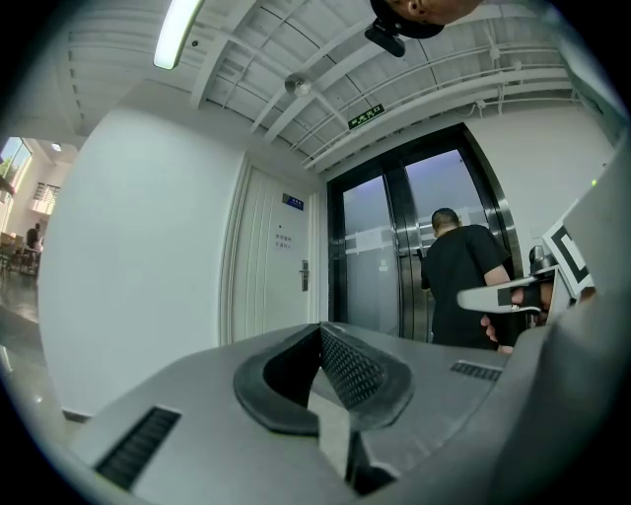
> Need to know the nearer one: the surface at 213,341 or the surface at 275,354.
the surface at 275,354
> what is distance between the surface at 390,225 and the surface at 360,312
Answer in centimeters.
about 102.2 cm
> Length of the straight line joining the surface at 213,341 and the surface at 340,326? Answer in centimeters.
about 121.2 cm
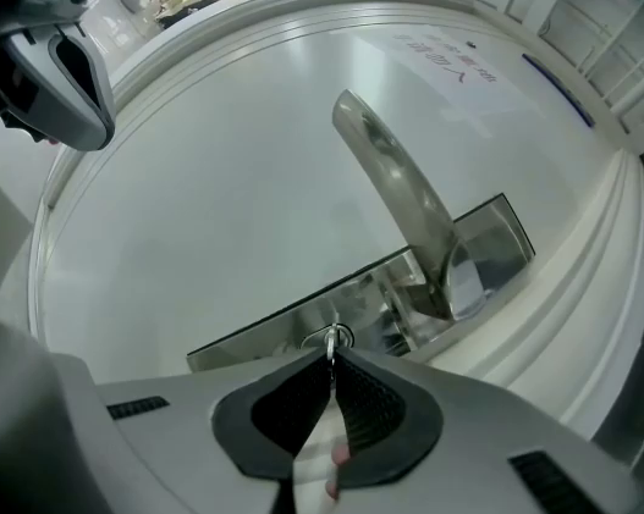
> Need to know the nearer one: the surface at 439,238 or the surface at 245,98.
the surface at 439,238
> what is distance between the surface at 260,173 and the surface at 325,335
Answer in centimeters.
about 15.2 cm
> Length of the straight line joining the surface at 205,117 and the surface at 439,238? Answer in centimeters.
about 30.4 cm
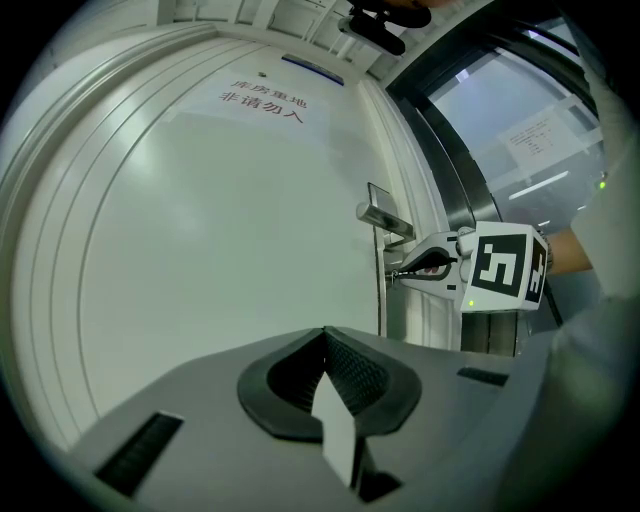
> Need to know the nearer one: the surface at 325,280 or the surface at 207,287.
the surface at 207,287
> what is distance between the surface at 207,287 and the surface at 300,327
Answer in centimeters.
about 11.5 cm
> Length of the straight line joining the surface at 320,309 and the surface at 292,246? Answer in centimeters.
about 8.9 cm
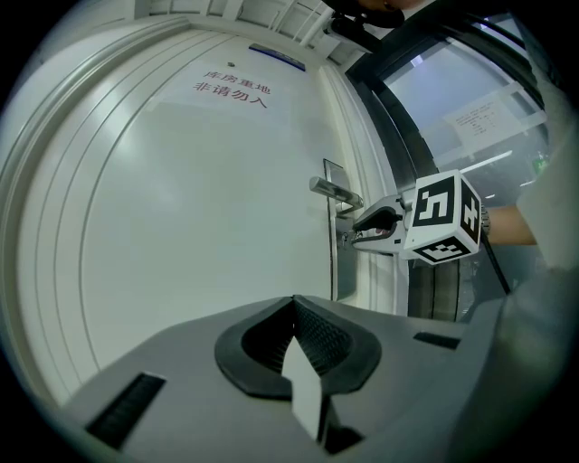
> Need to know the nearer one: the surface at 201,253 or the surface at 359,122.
the surface at 201,253
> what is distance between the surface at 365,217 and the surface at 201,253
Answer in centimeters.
about 27.7 cm
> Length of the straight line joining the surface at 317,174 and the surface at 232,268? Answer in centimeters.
about 25.2 cm
